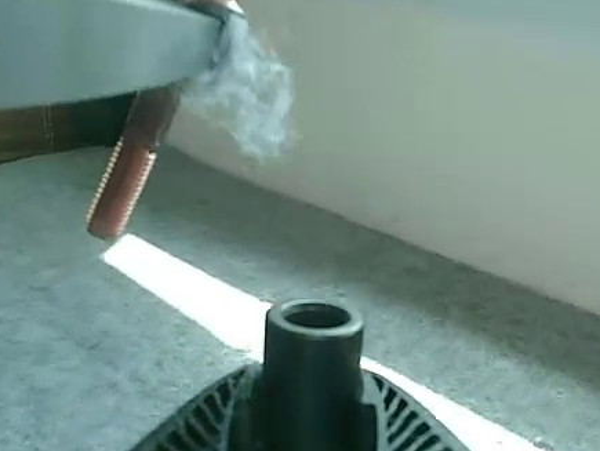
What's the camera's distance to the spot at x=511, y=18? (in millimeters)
455 millimeters.
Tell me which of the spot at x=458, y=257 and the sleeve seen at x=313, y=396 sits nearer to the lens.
The sleeve seen at x=313, y=396.
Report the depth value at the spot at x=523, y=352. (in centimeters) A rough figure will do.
42 centimeters.
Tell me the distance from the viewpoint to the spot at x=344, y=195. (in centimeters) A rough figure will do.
62 centimeters.
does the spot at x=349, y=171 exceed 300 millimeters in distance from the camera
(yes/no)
Yes.
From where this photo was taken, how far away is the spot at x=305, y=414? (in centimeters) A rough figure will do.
11 centimeters.
